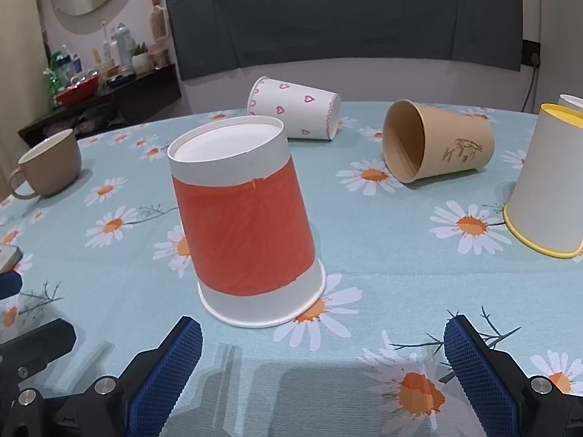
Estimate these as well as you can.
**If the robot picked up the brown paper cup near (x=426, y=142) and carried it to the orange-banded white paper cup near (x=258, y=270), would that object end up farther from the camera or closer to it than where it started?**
Closer.

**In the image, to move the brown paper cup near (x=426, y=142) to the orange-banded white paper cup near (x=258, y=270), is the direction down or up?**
Down.

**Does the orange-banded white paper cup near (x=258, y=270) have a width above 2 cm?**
Yes.

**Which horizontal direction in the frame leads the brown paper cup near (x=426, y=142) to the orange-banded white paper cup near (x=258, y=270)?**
Left.

